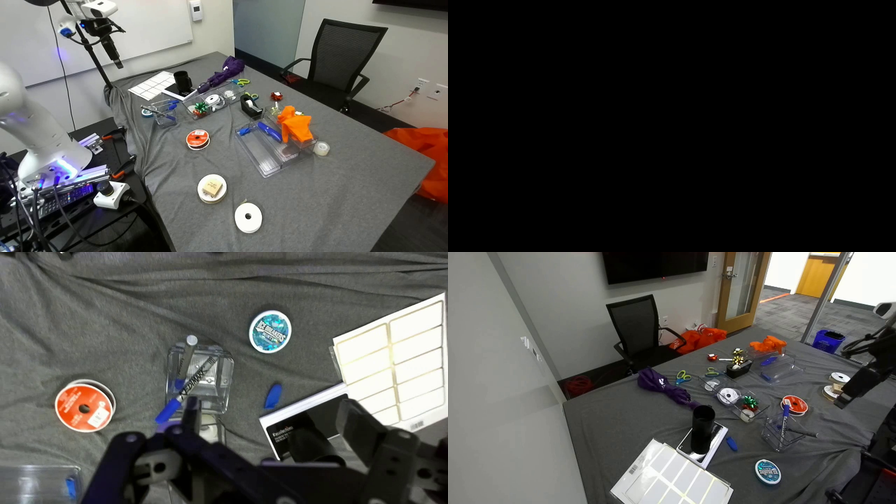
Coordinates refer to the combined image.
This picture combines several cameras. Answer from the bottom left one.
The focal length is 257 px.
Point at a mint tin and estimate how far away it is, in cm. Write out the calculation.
Pixel: (270, 332)
Endpoints: (270, 310), (270, 353)
Size in pixels = 353 - 310 = 43 px
Real size ≈ 7.8 cm
Depth = focal length * real size / size in pixels = 257 * 7.8 / 43 = 46.6 cm
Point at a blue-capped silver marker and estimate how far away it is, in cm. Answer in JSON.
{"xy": [195, 382], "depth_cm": 41.9}
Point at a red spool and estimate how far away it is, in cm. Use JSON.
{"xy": [83, 409], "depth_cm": 48.1}
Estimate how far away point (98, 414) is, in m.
0.49
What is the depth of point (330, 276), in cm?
44.3
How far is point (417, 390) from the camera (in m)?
0.58
